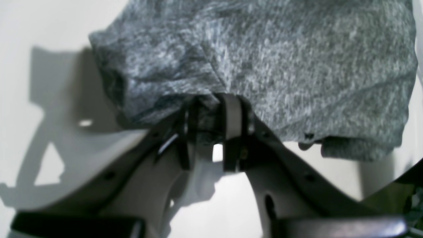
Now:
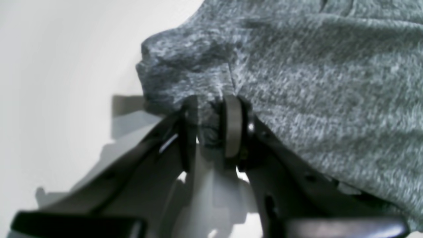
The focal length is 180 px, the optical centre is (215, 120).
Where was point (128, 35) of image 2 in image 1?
out of view
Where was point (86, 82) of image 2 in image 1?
out of view
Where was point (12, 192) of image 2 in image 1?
out of view
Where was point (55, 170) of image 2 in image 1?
out of view
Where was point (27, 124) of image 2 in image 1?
out of view
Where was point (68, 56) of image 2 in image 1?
out of view
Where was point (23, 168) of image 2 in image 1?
out of view
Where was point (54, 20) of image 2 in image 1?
out of view
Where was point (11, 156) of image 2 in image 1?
out of view
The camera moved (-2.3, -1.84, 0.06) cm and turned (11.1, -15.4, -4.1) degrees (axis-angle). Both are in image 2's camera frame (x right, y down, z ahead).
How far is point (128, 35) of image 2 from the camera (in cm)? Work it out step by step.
Match in image 1: out of view, so can't triangulate
Depth ≈ 13.5 cm
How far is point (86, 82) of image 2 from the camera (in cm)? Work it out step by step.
Match in image 1: out of view, so can't triangulate
Depth ≈ 13.0 cm
